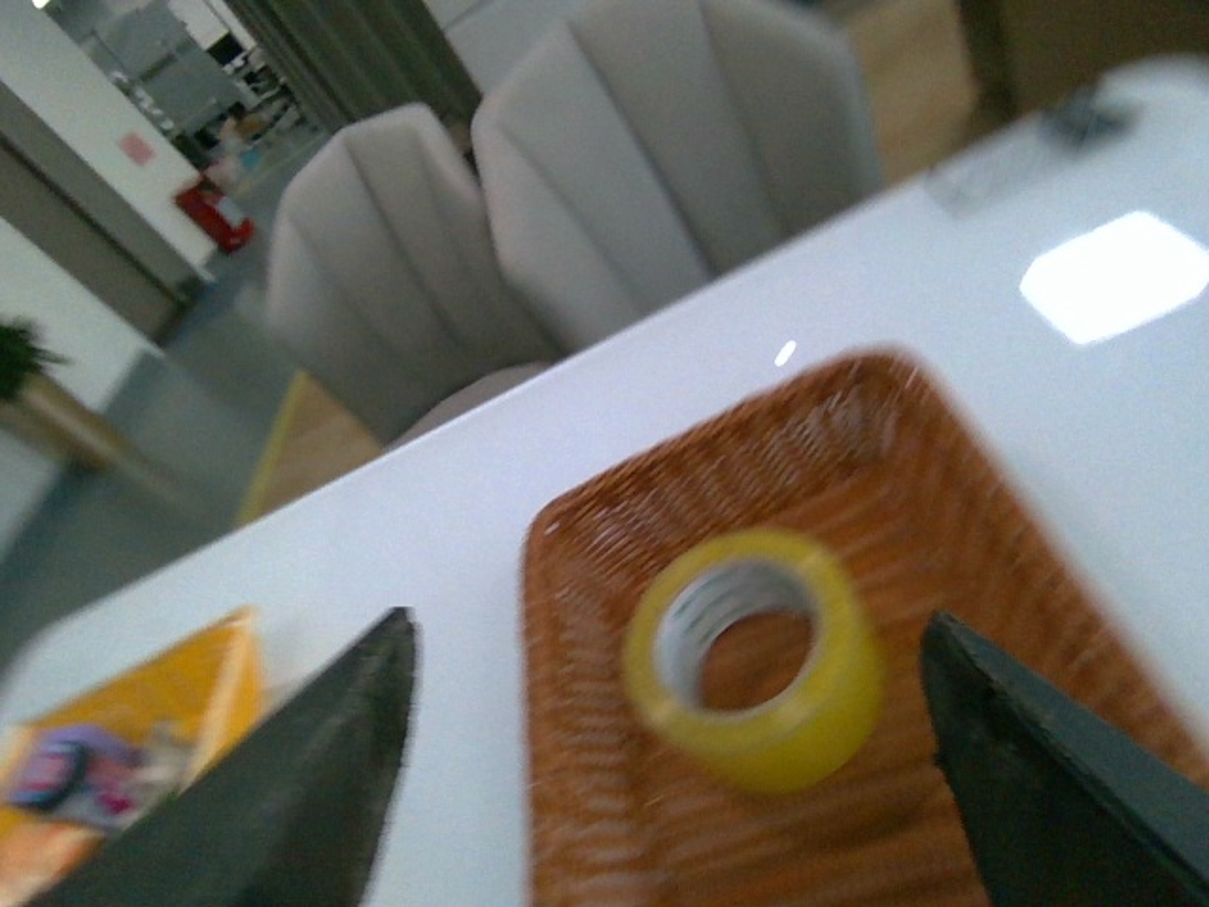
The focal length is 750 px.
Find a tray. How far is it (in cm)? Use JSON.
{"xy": [851, 454], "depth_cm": 43.4}
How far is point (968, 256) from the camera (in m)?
0.56
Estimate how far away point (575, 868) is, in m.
0.32
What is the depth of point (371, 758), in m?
0.08
